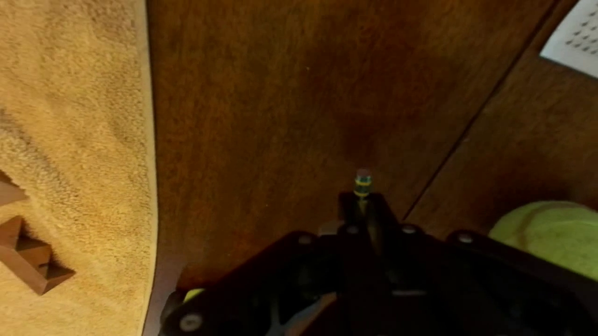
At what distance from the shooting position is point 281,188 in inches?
8.29

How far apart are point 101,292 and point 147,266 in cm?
5.9

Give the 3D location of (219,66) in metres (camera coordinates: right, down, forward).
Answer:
(-0.040, -0.052, 0.170)

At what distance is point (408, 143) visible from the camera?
0.18 meters

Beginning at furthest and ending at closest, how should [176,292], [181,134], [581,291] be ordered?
[176,292]
[181,134]
[581,291]

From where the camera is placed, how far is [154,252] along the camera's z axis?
0.850 ft

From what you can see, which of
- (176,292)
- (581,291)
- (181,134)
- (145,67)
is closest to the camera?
(581,291)

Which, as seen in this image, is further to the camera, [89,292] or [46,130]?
[89,292]

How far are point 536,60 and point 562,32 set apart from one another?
1.3cm

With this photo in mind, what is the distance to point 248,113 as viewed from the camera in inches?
7.23

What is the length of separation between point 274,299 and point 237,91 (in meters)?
0.11

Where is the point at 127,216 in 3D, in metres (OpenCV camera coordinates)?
(-0.118, 0.032, 0.234)

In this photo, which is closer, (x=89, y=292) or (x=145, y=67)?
(x=145, y=67)

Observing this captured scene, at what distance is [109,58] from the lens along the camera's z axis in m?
0.17

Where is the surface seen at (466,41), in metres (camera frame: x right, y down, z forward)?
(0.071, -0.056, 0.148)

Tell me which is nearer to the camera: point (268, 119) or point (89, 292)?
point (268, 119)

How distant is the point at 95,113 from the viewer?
189 millimetres

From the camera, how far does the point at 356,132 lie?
0.18 metres

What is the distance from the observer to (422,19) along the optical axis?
146 millimetres

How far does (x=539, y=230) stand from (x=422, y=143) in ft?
0.22

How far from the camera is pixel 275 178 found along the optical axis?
20.7cm

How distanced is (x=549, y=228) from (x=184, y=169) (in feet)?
0.64

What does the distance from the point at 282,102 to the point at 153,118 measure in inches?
2.95
